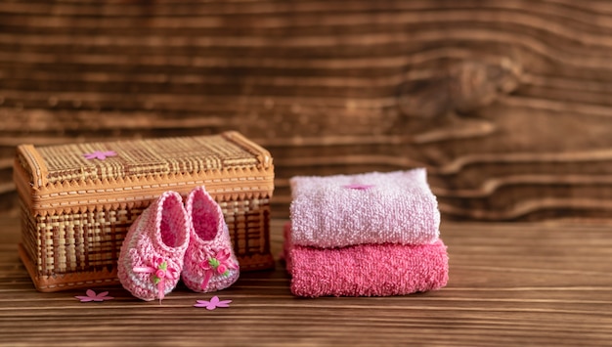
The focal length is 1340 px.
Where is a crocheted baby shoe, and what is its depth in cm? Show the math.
Location: (155, 248)
Edges: (139, 297), (174, 192)
Size in pixels = √((174 − 139)² + (297 − 192)²) = 111 px
Real size ≈ 8.8 cm
Depth = focal length × real size / size in pixels = 1340 × 8.8 / 111 = 106.2 cm
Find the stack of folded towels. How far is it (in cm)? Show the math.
Location: (365, 235)
Edges: (284, 235), (441, 240)
Size in pixels = √((441 − 284)² + (240 − 235)²) = 157 px
Real size ≈ 12.7 cm
Depth = focal length × real size / size in pixels = 1340 × 12.7 / 157 = 108.4 cm
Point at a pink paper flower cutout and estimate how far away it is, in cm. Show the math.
Location: (95, 296)
Edges: (74, 296), (111, 296)
Size in pixels = 111 − 74 = 37 px
Real size ≈ 3.0 cm
Depth = focal length × real size / size in pixels = 1340 × 3.0 / 37 = 108.6 cm
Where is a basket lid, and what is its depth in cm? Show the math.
Location: (142, 168)
Edges: (15, 176), (271, 162)
Size in pixels = √((271 − 15)² + (176 − 162)²) = 256 px
Real size ≈ 21.3 cm
Depth = focal length × real size / size in pixels = 1340 × 21.3 / 256 = 111.5 cm
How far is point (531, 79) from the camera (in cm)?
131.1
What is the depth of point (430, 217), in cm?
108.3
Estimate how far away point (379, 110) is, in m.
1.314
